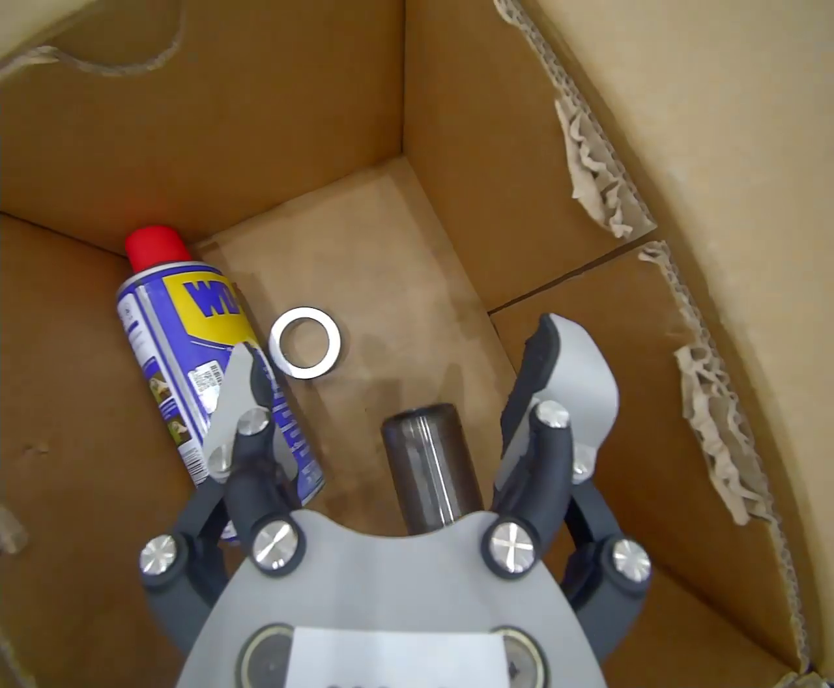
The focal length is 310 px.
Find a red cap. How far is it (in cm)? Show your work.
Position in the image: (154, 244)
Endpoints: (127, 252), (181, 240)
Size in the image = √((181 - 127)² + (252 - 240)²) = 55 px
Real size ≈ 3.3 cm
Distance from the camera = focal length · real size / size in the image = 310 · 3.3 / 55 = 18.6 cm
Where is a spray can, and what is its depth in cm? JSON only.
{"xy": [184, 321], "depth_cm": 17.3}
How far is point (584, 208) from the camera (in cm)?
8.9
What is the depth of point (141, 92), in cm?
12.1
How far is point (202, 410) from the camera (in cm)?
16.6
